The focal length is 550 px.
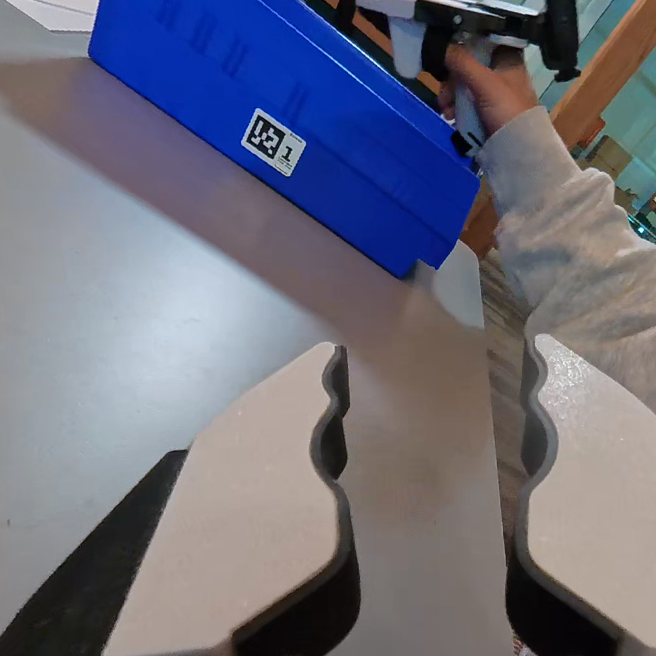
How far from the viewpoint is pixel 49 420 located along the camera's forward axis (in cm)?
18.7

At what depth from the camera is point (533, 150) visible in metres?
0.449

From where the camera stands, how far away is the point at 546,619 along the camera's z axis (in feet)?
0.205

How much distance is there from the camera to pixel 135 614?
2.73 inches

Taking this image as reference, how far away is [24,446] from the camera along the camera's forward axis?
17.6 cm

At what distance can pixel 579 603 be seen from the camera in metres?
0.059

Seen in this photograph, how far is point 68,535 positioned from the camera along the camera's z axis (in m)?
0.160

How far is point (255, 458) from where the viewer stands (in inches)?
3.64

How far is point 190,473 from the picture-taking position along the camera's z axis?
0.092m
